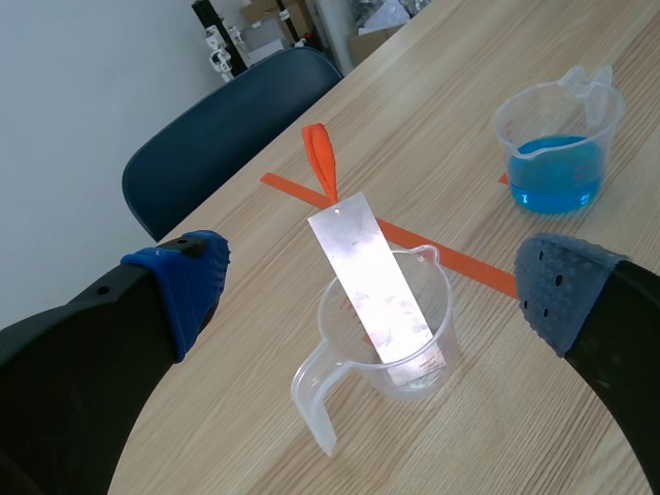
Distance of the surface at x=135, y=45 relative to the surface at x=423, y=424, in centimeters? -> about 156.6 cm
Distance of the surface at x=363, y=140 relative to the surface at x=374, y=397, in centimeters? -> about 36.3 cm
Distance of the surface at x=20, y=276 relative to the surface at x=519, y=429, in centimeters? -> about 113.8 cm
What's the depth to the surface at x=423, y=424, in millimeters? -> about 295 mm
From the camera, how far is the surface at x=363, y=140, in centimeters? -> about 56.2 cm
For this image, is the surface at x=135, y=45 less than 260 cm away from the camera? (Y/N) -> Y
